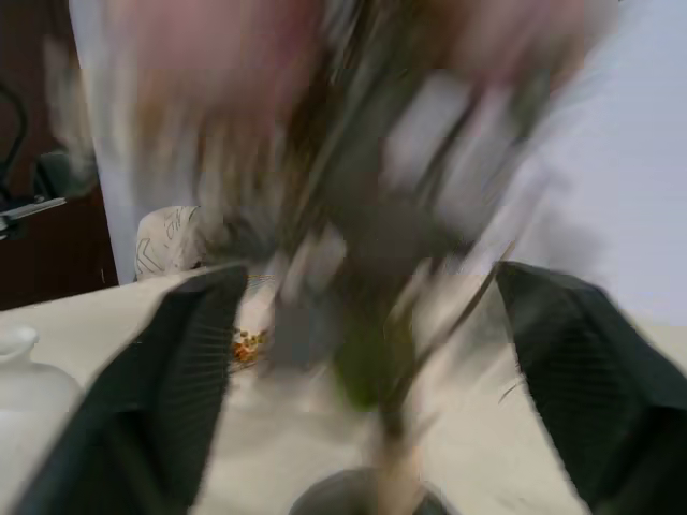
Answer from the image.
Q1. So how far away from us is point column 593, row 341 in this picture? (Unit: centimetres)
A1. 6.8 centimeters

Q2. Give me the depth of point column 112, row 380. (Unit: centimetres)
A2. 6.1 centimeters

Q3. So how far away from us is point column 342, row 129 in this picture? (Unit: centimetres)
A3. 8.6 centimeters

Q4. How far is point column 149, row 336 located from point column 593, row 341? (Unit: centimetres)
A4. 7.1 centimeters

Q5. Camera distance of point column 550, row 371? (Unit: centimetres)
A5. 7.8 centimeters

